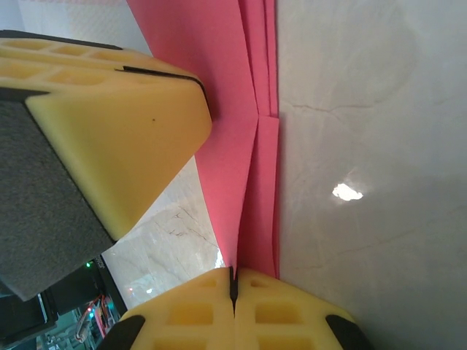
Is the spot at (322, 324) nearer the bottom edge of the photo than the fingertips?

Yes.

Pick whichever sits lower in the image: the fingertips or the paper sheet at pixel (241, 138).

The fingertips.

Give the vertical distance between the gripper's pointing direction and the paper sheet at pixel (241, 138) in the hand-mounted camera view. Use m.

Up 0.048 m.

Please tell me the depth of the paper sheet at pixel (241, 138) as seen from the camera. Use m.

0.076 m.

